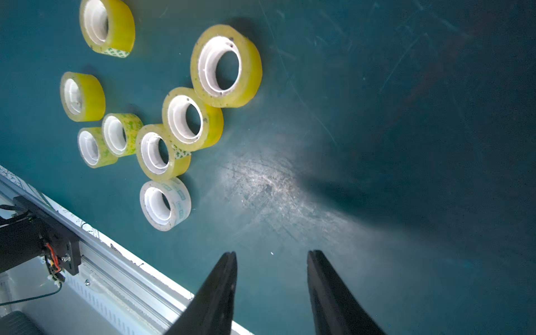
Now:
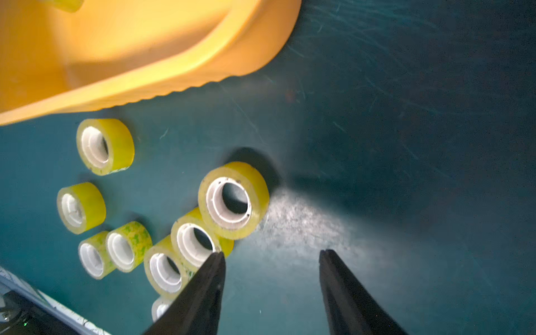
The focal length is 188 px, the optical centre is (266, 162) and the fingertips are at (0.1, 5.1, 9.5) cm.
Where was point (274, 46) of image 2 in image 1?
out of view
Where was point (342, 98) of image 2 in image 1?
out of view
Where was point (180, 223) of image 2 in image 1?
[171, 96]
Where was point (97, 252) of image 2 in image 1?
[94, 141]
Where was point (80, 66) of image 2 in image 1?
out of view
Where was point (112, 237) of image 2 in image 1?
[108, 121]
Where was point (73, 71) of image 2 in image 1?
out of view
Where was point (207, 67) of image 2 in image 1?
out of view
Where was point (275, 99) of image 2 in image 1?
out of view
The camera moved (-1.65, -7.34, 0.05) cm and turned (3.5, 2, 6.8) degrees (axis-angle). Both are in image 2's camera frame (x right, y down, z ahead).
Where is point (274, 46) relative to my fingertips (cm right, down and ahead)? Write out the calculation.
In image 1: out of view, so can't triangulate
Depth by eye ≈ 10.8 cm
Right of the camera ≈ 0.5 cm
Down from the camera ≈ -6.2 cm
Offset = (right, down, depth) - fingertips = (0.5, -6.2, 10.8) - (0.1, 5.1, 9.5) = (0.4, -11.3, 1.3) cm
Would closing now pinch that exact spot? no
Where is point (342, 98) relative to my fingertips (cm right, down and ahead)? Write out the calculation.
In image 1: out of view, so can't triangulate
Depth by eye ≈ 11.0 cm
Right of the camera ≈ 4.5 cm
Down from the camera ≈ -3.5 cm
Offset = (right, down, depth) - fingertips = (4.5, -3.5, 11.0) - (0.1, 5.1, 9.5) = (4.4, -8.6, 1.5) cm
Would closing now pinch that exact spot? no
